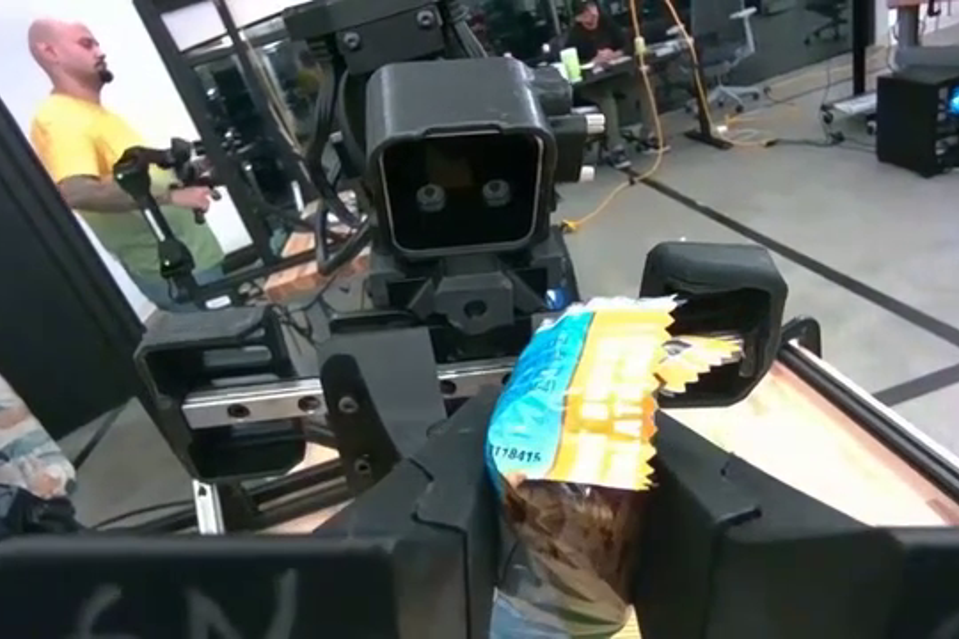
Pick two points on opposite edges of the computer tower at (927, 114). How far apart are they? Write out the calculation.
Actual size ≈ 53.3 cm
Edges: (927, 70), (927, 176)
Size in pixels = 176 - 70 = 106 px
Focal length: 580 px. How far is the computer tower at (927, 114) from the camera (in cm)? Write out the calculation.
Distance from the camera = focal length × actual size / size in pixels = 580 × 53.3 / 106 = 291.6 cm
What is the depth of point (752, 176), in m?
3.734
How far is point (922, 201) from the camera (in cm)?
282.2
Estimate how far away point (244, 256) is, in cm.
186.1
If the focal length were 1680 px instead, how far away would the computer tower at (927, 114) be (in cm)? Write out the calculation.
Distance from the camera = focal length × actual size / size in pixels = 1680 × 53.3 / 106 = 844.8 cm
